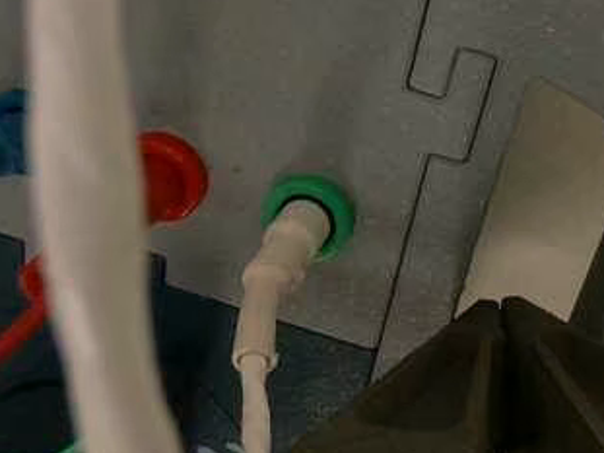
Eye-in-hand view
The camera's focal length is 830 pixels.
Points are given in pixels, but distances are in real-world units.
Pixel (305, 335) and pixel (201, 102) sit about 4 cm from each other.
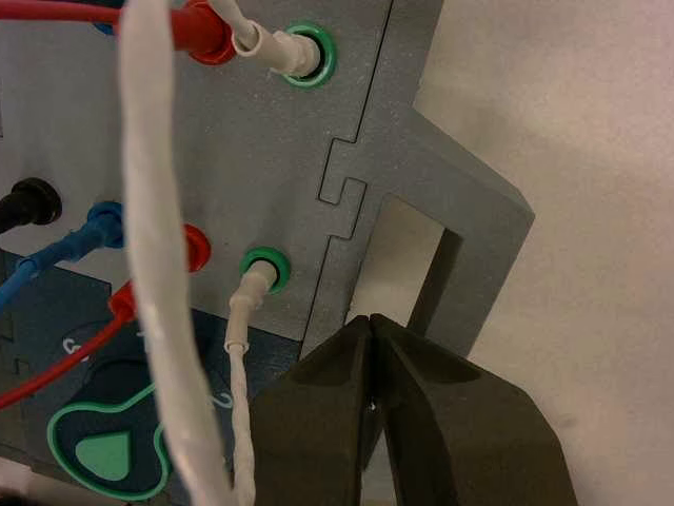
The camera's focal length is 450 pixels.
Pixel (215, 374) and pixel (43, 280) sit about 6 cm from each other.
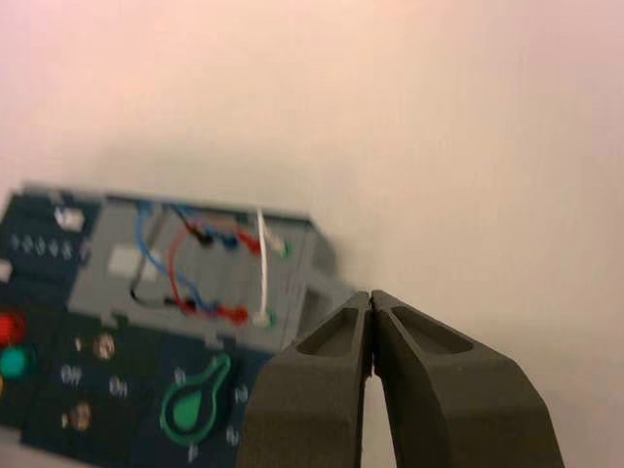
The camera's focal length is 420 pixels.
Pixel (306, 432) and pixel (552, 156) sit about 40 cm from each other.
